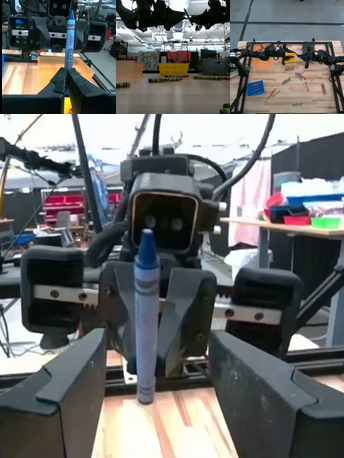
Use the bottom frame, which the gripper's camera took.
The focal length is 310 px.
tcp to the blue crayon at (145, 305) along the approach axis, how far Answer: 6 mm.
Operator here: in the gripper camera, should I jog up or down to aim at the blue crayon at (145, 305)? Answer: Up.
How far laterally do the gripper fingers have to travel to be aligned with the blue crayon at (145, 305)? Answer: 5 mm left.
